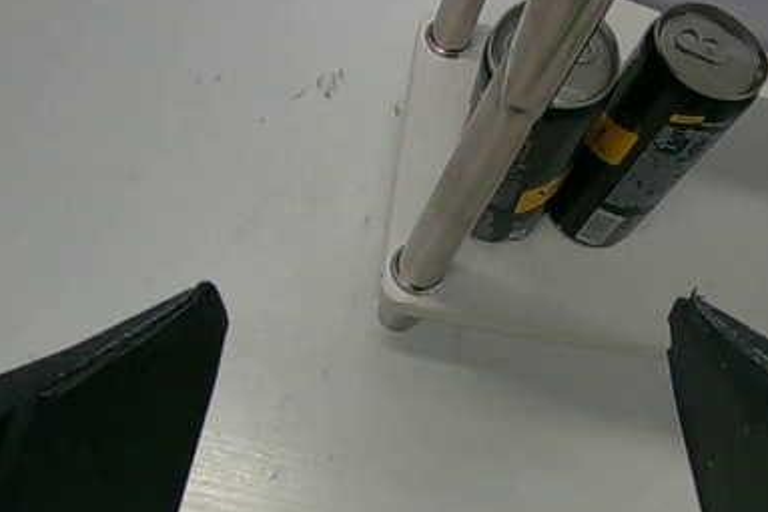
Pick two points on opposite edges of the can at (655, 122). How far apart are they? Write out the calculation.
Actual size ~ 14.5 cm
Edges: (567, 233), (737, 20)
Apparent size = sqrt((737 - 567)**2 + (233 - 20)**2) = 273 px
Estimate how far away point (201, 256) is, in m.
0.457
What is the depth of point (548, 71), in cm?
25.4
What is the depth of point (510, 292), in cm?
42.8
